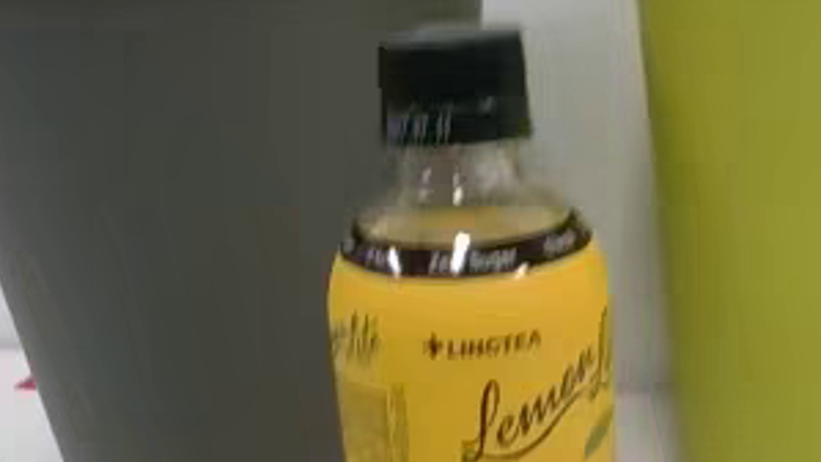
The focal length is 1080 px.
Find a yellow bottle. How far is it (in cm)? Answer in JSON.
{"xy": [470, 317], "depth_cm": 21.4}
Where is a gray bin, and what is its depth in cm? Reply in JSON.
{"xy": [163, 202], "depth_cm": 31.7}
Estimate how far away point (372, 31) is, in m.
0.311
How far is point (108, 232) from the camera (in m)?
0.324
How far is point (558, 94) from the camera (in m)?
0.497
